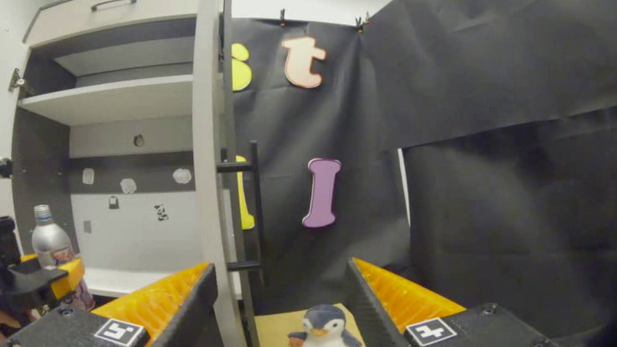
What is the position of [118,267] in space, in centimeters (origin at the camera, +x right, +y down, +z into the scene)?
(-51.4, 31.1, 56.1)

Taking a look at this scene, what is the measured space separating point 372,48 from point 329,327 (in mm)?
1173

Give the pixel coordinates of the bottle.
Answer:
(52,241)

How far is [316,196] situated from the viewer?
102.6 centimetres

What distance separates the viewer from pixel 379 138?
3.611ft

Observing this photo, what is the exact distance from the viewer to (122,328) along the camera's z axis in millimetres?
61

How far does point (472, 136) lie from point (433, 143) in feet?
0.509

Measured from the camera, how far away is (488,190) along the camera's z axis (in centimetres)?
68.5

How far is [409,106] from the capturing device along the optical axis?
0.908 metres

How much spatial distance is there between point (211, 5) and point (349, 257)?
1092 mm

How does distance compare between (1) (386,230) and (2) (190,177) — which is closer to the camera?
(2) (190,177)

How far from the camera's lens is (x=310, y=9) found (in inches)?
43.63

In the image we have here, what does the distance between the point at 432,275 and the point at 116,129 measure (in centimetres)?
120.5

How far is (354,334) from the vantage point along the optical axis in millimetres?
665

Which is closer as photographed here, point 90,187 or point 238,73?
point 90,187

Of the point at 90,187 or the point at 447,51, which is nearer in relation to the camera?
the point at 90,187

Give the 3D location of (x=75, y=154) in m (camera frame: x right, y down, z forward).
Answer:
(-0.662, -0.051, 0.544)

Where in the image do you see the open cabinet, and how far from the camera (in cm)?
(108, 103), 44.4 cm

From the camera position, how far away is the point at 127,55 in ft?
1.667

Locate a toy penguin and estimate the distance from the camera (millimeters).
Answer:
[324,339], 546 millimeters
